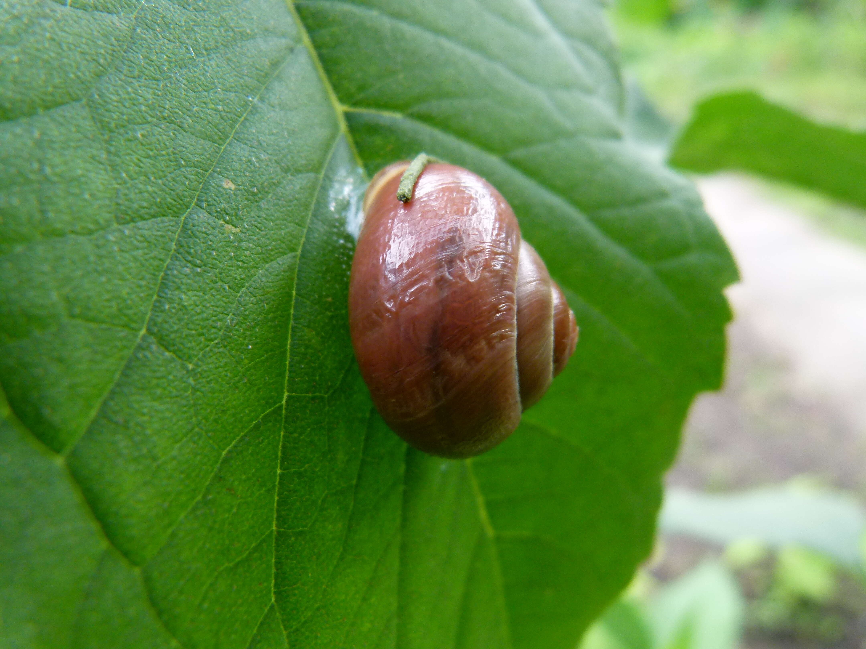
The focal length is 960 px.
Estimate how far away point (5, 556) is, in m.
0.054
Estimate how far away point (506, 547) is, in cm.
7.6
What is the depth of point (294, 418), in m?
0.065
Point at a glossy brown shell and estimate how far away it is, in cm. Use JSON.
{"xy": [450, 311], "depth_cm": 6.5}
